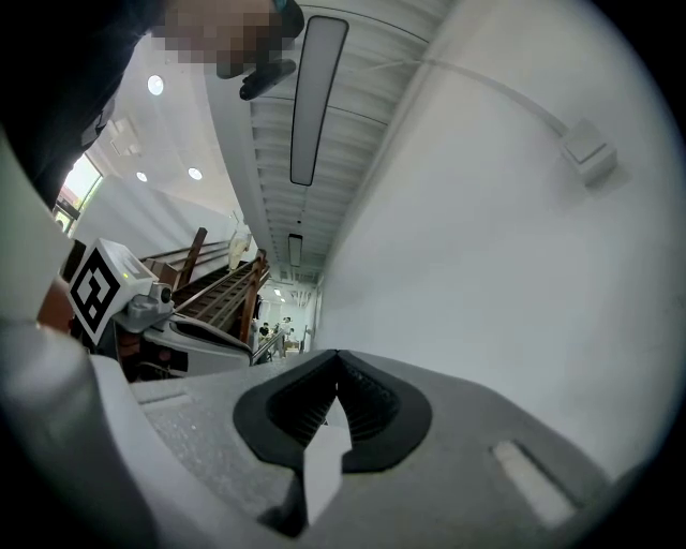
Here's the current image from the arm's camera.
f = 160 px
Along the optical axis, what's the offset from pixel (299,379) to pixel (319,231)?
A. 3.842 m
B. 2.532 m
C. 5.830 m
D. 1.669 m
=> B
